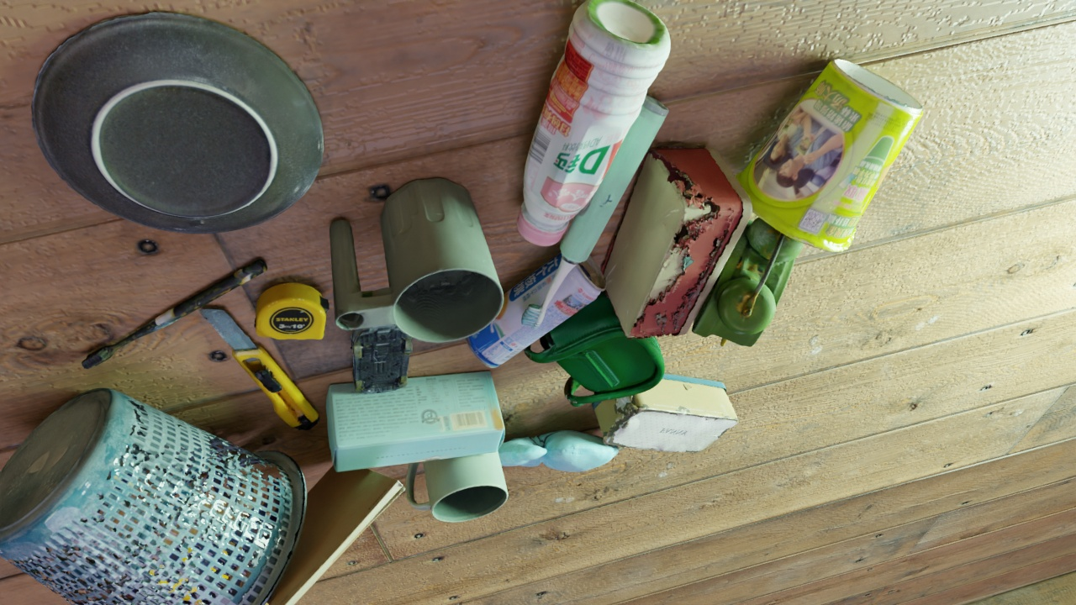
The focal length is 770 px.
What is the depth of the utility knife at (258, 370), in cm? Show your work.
Edges: (212, 306), (310, 429)
Physical size parallel to the image plane ≈ 14.7 cm
Apparent size = √((310 - 212)² + (429 - 306)²) = 157 px
Distance from the camera = focal length × physical size / apparent size = 770 × 14.7 / 157 = 72.1 cm
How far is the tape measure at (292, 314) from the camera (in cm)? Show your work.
Edges: (255, 306), (329, 306)
Physical size parallel to the image plane ≈ 6.3 cm
Apparent size = 329 - 255 = 74 px
Distance from the camera = focal length × physical size / apparent size = 770 × 6.3 / 74 = 65.6 cm
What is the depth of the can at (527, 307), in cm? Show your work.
Edges: (471, 351), (596, 263)
Physical size parallel to the image plane ≈ 14.1 cm
Apparent size = √((596 - 471)² + (351 - 263)²) = 153 px
Distance from the camera = focal length × physical size / apparent size = 770 × 14.1 / 153 = 71.0 cm
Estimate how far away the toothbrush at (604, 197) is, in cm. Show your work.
Edges: (659, 102), (530, 326)
Physical size parallel to the image plane ≈ 21.3 cm
Apparent size = √((659 - 530)² + (326 - 102)²) = 258 px
Distance from the camera = focal length × physical size / apparent size = 770 × 21.3 / 258 = 63.6 cm
